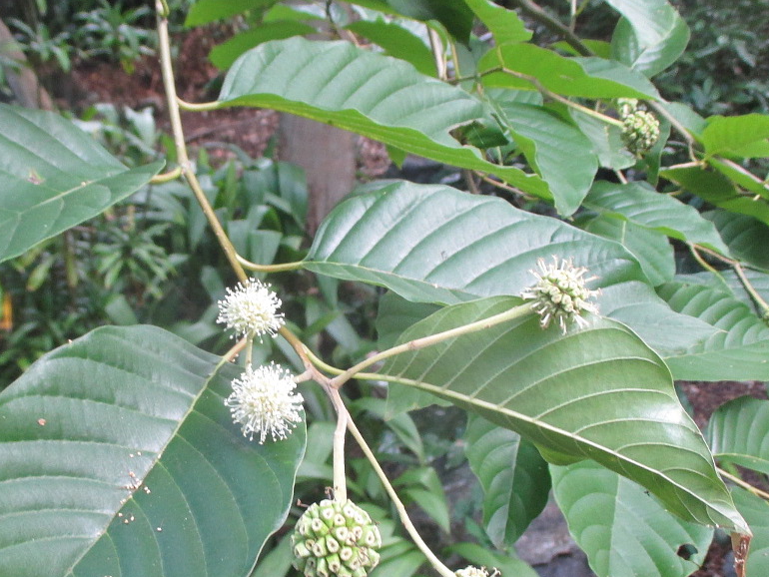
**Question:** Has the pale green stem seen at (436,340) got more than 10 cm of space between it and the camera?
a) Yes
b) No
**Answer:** a) Yes

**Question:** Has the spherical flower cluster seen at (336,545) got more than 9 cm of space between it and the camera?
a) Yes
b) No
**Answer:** a) Yes

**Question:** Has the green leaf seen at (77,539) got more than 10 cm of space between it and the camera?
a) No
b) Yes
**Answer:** b) Yes

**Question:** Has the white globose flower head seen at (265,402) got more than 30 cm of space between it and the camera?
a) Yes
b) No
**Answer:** b) No

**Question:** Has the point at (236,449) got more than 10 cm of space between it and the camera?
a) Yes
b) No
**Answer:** a) Yes

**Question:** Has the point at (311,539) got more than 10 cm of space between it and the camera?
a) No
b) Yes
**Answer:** b) Yes

